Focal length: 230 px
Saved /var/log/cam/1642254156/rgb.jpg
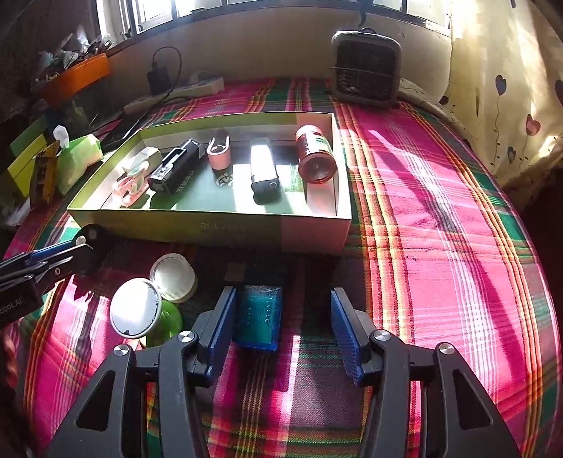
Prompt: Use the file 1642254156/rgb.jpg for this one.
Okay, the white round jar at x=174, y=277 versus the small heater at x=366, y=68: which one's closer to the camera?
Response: white round jar

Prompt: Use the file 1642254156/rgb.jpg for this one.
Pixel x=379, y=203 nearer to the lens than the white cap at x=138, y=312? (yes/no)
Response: No

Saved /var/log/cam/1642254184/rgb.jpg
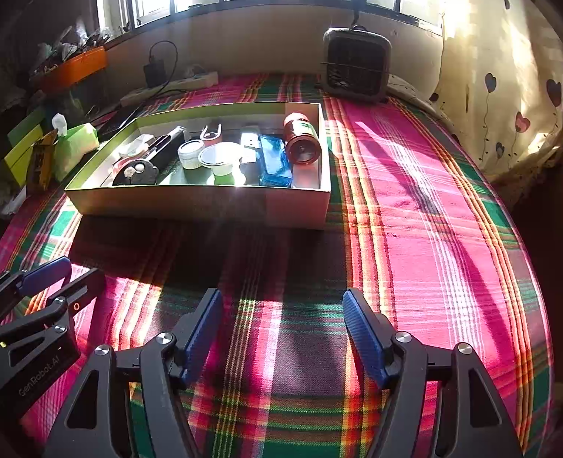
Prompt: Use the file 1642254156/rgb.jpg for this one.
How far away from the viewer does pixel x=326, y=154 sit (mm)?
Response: 164

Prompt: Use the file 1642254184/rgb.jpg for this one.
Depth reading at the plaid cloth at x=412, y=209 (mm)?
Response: 167

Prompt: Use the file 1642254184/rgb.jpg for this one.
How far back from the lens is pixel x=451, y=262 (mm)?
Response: 133

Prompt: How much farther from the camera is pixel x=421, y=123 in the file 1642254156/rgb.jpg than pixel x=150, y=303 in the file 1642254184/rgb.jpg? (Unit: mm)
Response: 177

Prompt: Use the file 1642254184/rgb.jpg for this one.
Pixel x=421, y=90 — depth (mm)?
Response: 415

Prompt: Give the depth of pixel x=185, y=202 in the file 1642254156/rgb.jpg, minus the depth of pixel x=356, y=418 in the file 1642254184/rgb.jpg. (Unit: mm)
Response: 102

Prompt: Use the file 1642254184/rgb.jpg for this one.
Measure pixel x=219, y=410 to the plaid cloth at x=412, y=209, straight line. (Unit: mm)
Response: 194

